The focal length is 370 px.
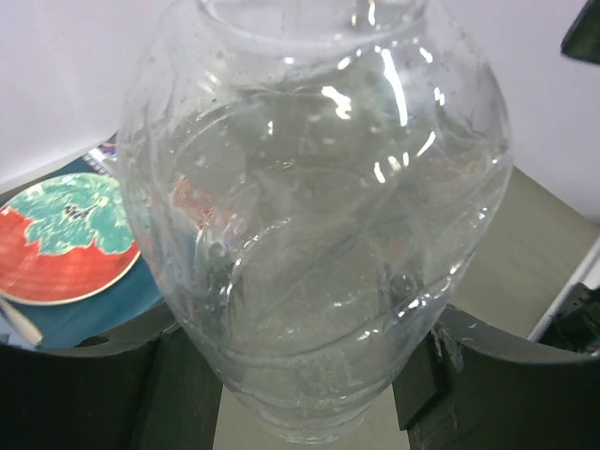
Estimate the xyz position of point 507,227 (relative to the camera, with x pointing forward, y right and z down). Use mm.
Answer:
(683, 381, 3)

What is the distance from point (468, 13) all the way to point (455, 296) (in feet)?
1.843

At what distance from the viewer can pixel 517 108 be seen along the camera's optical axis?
29.29 inches

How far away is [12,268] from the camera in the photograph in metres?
0.494

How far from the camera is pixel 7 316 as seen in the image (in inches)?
18.75

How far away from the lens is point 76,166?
24.29 inches

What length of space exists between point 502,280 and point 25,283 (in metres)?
0.720

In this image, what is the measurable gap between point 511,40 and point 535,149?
223 mm

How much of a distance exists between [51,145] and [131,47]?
0.706 feet

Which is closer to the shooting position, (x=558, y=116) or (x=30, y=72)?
(x=30, y=72)

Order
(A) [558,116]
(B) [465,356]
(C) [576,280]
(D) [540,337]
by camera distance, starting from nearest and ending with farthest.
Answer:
(B) [465,356] < (D) [540,337] < (C) [576,280] < (A) [558,116]

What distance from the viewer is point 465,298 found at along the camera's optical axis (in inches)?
23.17

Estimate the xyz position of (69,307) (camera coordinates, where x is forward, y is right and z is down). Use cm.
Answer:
(49.2, -31.9, 11.1)

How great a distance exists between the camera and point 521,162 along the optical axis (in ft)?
2.608

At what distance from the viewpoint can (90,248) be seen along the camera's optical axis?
0.531 meters

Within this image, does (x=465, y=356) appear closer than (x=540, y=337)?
Yes

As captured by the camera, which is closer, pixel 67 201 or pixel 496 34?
pixel 67 201

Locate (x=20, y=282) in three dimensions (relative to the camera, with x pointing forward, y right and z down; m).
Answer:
(0.484, -0.380, 0.076)

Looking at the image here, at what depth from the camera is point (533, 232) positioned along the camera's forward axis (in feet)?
2.251

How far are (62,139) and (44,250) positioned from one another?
214mm

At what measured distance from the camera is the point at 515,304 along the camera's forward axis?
594mm

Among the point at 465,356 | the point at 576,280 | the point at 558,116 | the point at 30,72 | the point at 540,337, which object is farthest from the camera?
the point at 558,116

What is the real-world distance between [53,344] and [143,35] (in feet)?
1.598
